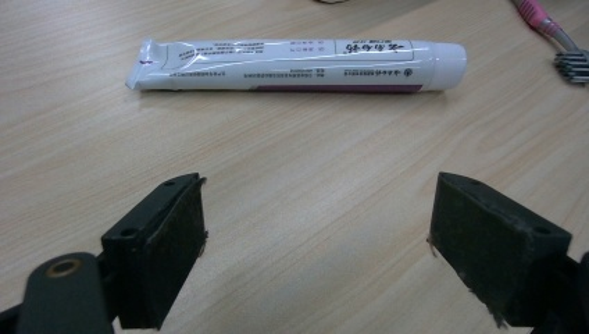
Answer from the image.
Prompt: Tell me the actual length of the white toothpaste tube at pixel (292, 64). Answer in mm. Format: JSON
Response: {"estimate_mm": 199}

